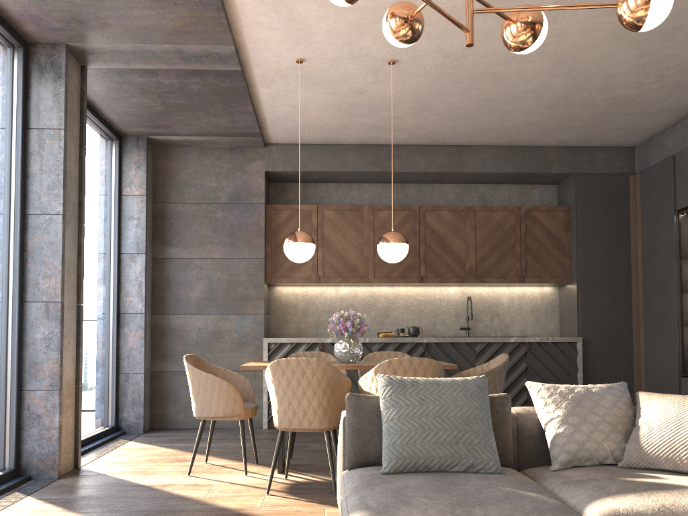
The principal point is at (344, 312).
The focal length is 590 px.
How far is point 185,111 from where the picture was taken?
5387 mm

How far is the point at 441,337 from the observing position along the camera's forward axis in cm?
628

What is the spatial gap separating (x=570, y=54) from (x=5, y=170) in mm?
4066

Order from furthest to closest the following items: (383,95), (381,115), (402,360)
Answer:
(381,115)
(383,95)
(402,360)

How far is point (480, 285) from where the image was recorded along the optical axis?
6.91 metres

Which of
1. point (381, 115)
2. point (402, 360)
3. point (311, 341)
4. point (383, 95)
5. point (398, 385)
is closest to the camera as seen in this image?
point (398, 385)

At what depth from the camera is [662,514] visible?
6.78ft

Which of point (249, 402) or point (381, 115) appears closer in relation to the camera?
point (249, 402)

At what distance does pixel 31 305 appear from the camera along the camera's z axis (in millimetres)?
4043

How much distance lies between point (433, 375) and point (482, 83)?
2.69 m

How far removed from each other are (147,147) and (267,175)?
128 cm

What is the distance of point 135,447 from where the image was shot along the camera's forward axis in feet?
17.1

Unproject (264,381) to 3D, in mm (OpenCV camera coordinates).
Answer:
(-831, 719, 6196)

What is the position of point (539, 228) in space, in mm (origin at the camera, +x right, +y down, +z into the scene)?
(2180, -934, 6627)

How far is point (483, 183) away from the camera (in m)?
6.93

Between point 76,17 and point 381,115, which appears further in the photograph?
point 381,115

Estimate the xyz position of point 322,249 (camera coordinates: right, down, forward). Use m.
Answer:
(-0.24, -0.69, 6.53)

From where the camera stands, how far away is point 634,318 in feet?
21.2

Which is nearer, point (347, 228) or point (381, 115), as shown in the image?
point (381, 115)

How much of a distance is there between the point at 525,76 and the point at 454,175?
1.88 metres

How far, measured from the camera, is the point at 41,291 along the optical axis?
405 centimetres

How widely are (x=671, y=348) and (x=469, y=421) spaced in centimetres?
424

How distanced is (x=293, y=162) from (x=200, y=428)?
335 centimetres
